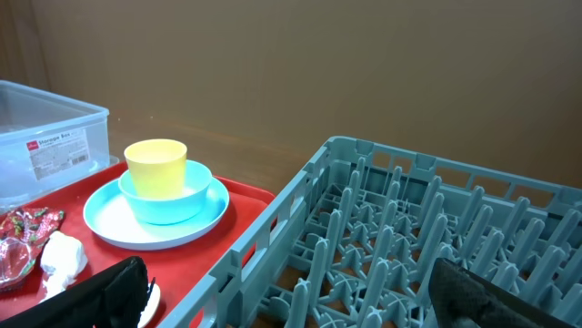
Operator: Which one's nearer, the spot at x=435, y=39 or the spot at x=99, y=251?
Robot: Of the spot at x=99, y=251 and the spot at x=435, y=39, the one nearer the lens is the spot at x=99, y=251.
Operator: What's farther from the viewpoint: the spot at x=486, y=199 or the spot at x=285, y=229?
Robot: Measured from the camera, the farther of the spot at x=486, y=199 and the spot at x=285, y=229 is the spot at x=486, y=199.
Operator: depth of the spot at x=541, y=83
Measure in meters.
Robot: The camera is separated from the spot at x=541, y=83 by 0.481 metres.
